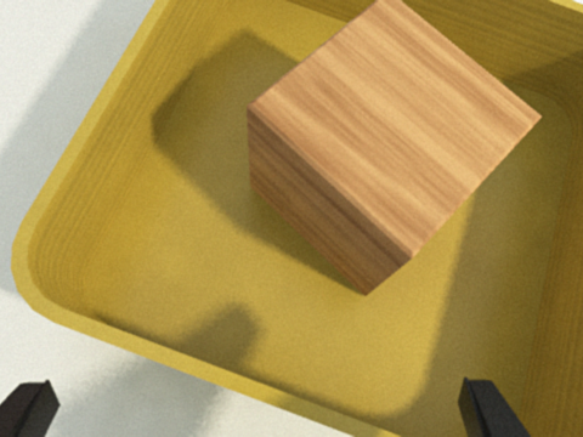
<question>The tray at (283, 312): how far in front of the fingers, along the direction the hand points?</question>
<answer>5.2 centimetres</answer>
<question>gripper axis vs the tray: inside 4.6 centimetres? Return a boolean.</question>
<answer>true</answer>
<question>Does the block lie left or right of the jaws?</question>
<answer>right</answer>
